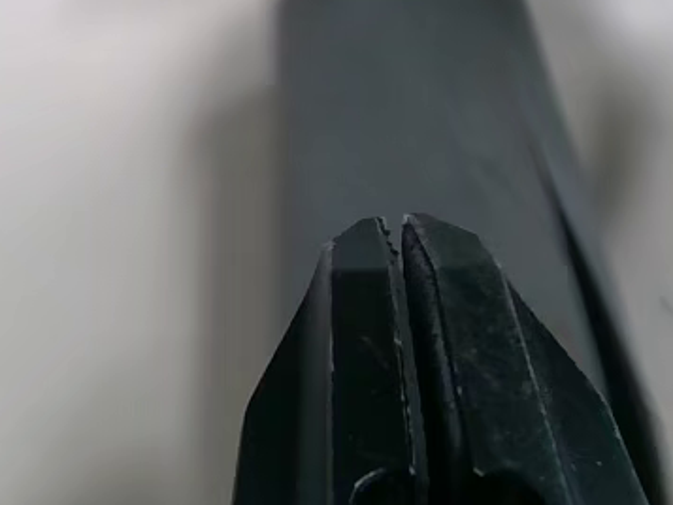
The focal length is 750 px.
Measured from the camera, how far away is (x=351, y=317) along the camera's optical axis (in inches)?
2.80

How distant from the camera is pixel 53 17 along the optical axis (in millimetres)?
212

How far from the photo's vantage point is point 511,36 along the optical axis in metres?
0.172

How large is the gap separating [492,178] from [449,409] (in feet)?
0.318

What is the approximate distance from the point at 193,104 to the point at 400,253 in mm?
126

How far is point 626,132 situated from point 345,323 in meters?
0.147

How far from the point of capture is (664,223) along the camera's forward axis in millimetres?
178

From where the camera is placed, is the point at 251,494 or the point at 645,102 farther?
the point at 645,102

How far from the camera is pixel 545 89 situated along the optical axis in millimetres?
173

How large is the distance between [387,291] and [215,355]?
0.305 feet

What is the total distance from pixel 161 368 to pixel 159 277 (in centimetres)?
2.2

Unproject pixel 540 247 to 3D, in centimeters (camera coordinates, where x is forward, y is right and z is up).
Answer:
(14.7, 4.0, 0.1)

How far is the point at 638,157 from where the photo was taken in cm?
18.7

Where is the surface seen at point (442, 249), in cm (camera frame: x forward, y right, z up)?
(7.8, 1.1, 0.1)

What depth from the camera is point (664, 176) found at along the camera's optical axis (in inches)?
7.26

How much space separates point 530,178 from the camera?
153 mm

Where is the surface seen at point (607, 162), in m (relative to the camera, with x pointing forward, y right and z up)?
(0.186, 0.069, 0.023)

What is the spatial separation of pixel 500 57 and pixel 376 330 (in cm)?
11.5

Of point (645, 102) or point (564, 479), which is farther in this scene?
point (645, 102)

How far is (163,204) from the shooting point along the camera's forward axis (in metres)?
0.180
